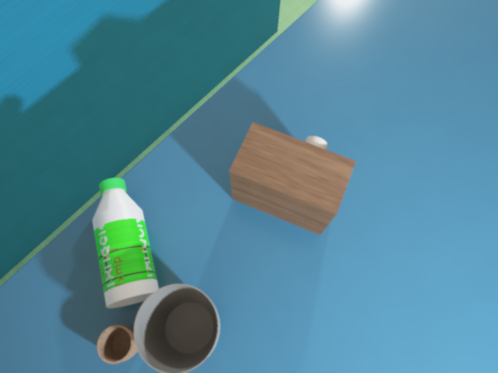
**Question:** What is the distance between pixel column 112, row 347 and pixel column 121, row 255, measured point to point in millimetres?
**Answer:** roughly 111 mm

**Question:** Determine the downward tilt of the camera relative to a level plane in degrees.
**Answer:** roughly 70 deg

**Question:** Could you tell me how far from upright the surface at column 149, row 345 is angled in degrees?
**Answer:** roughly 6 deg

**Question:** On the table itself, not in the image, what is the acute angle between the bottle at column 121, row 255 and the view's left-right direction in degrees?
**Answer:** roughly 73 deg

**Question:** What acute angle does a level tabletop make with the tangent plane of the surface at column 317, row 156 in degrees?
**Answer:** roughly 0 deg

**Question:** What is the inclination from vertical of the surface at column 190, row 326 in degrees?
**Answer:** roughly 90 deg

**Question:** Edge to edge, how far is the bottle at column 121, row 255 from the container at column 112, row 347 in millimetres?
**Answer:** roughly 21 mm

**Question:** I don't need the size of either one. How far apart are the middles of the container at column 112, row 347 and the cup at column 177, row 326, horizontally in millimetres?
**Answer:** roughly 74 mm

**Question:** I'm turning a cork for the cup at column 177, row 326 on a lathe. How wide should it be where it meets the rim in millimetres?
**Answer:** roughly 77 mm

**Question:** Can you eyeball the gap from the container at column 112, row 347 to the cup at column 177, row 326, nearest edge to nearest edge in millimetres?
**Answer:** roughly 19 mm

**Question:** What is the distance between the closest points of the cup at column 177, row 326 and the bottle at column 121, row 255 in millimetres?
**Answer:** roughly 13 mm

